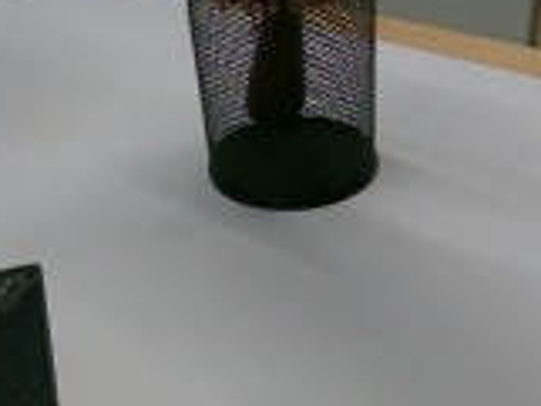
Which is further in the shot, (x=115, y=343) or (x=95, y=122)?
(x=95, y=122)

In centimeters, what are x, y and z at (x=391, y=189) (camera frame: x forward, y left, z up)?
(33.8, -5.7, 0.6)

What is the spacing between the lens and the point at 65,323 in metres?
0.27

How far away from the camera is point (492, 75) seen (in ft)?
1.45

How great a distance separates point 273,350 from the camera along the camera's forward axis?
0.25 m

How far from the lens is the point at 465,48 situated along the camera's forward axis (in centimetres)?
53.0

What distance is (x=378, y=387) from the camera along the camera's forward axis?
0.23 meters

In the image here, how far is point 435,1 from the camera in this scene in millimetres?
1607

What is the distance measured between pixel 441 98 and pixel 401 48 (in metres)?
0.08

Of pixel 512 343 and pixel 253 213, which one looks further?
pixel 253 213

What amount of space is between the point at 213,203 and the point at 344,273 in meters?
0.08

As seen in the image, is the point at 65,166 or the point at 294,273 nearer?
the point at 294,273

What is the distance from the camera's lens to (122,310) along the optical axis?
0.28 meters

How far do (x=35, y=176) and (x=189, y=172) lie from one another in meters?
0.08

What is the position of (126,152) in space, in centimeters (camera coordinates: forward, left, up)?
(38.8, 7.4, 2.6)

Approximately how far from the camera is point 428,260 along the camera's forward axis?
29.1 cm

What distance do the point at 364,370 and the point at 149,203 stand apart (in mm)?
145

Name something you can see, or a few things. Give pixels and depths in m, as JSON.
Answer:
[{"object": "cup", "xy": [290, 98], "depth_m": 0.305}]
